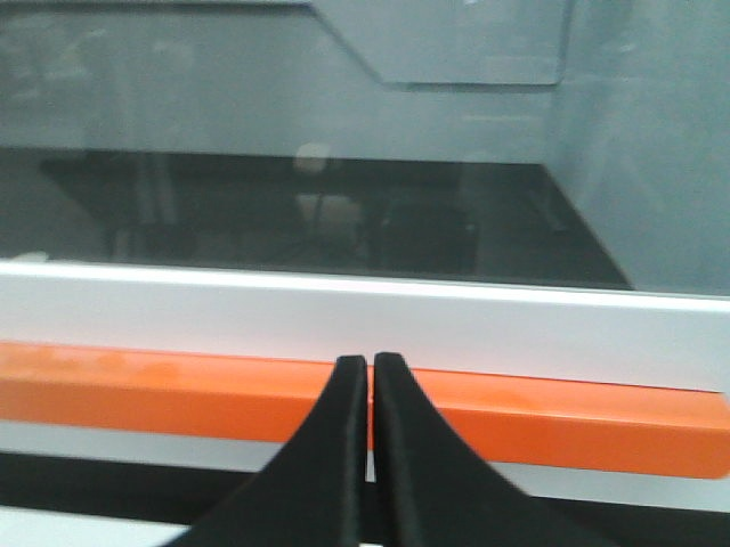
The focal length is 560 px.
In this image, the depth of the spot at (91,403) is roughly 22.5 centimetres.
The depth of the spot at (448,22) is 82.2 centimetres.
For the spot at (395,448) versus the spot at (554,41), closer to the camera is the spot at (395,448).
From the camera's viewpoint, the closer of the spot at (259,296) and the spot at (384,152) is the spot at (259,296).
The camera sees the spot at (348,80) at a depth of 83.5 centimetres.
